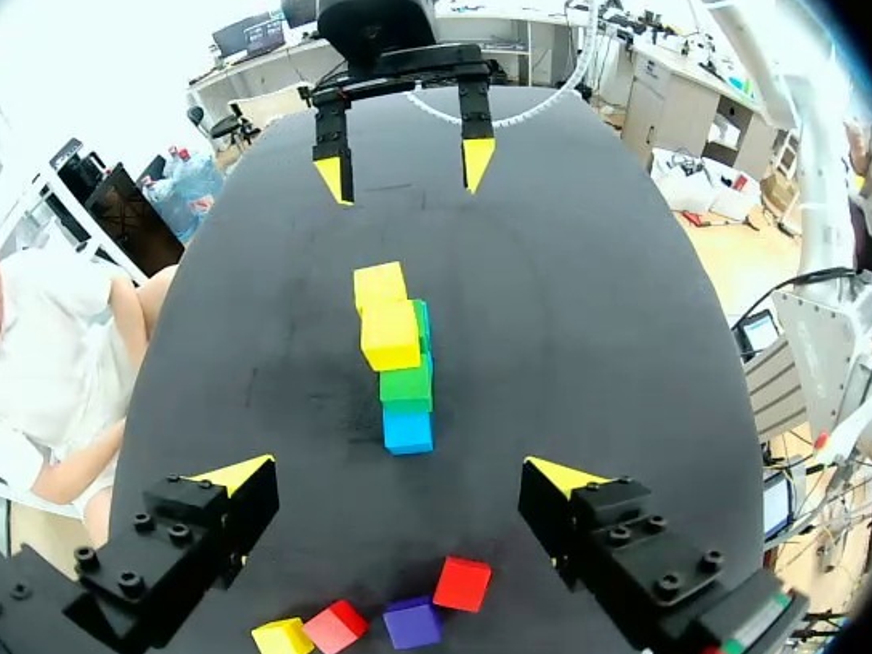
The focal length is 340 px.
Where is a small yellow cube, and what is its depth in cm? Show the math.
Pixel: (379, 282)
Edge pixels: (355, 292), (403, 280)
Apparent size = √((403 - 355)² + (292 - 280)²) = 49 px
Physical size ≈ 3.1 cm
Depth = focal length × physical size / apparent size = 340 × 3.1 / 49 = 21.5 cm
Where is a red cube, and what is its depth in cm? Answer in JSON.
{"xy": [465, 579], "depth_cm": 16.5}
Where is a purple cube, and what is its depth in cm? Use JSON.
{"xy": [411, 621], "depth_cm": 15.5}
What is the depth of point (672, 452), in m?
0.194
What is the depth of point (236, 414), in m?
0.277
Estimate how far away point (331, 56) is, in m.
2.072
